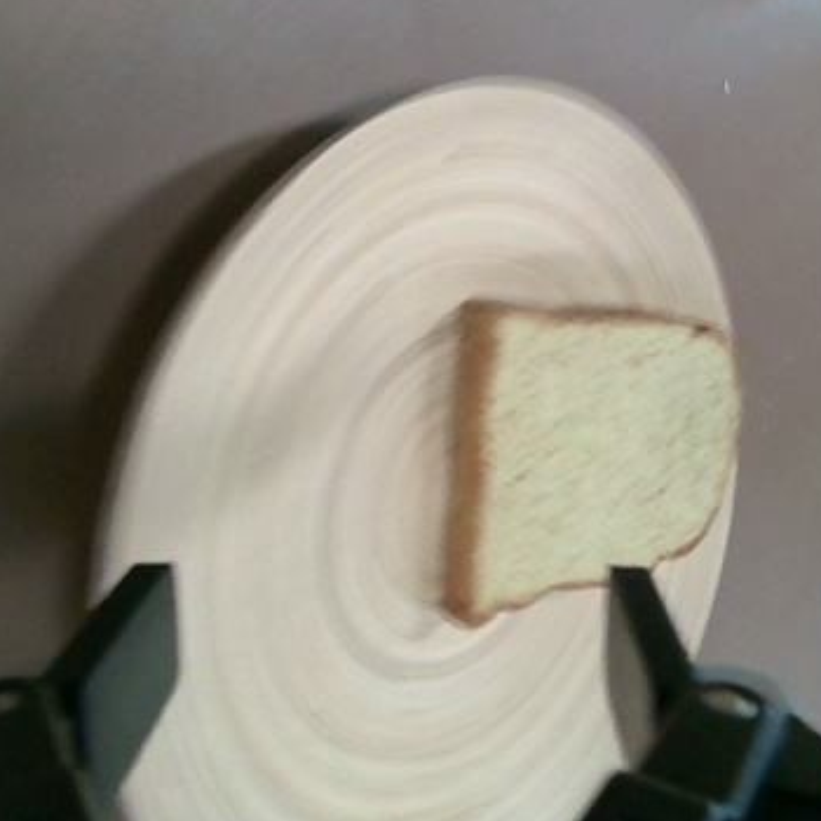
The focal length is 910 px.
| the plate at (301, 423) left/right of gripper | Left. |
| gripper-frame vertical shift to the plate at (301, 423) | Up: 0.4 inches. |
